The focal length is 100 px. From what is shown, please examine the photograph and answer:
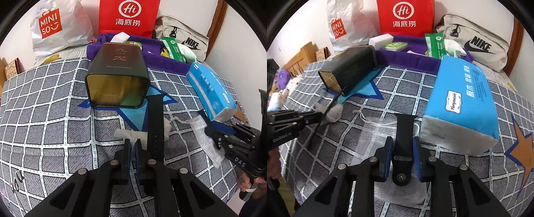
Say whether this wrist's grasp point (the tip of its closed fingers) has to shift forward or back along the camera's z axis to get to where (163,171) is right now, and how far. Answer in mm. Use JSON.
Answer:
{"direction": "back", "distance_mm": 68}

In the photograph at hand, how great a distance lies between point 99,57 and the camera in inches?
4.86

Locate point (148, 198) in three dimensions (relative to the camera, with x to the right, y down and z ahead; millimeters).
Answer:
(20, 98, 91)

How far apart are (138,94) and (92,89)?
2.46 inches

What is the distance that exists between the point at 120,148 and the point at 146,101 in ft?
0.294

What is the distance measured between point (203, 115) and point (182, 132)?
73mm

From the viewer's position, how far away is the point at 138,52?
0.488 ft

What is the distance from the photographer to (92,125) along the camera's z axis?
0.128 metres

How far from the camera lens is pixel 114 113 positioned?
0.152 meters

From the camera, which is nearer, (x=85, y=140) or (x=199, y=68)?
(x=85, y=140)

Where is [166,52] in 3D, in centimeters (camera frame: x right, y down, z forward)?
(11.5, -20.9, 27.9)

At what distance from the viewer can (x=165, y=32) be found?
1.076ft

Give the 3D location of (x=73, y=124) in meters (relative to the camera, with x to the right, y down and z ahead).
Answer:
(-0.079, 0.012, 0.124)

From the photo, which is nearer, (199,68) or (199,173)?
(199,173)

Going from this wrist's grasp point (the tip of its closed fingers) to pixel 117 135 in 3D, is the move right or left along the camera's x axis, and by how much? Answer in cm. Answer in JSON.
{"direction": "left", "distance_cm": 1.9}

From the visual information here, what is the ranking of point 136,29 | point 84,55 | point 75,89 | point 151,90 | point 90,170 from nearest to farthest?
point 90,170 → point 75,89 → point 151,90 → point 84,55 → point 136,29

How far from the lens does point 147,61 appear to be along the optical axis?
21.9cm

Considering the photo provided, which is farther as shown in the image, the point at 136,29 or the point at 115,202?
the point at 136,29

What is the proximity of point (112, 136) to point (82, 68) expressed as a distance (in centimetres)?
16.0

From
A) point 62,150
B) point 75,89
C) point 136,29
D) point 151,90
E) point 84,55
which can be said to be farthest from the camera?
point 136,29

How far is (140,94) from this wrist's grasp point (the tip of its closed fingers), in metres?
0.066

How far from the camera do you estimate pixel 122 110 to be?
156mm

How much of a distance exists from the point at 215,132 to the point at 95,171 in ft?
0.619

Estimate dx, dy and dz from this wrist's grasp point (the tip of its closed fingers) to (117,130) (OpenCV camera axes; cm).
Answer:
(-1.9, -1.6, 0.2)

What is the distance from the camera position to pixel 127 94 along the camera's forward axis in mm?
136

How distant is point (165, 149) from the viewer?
0.129m
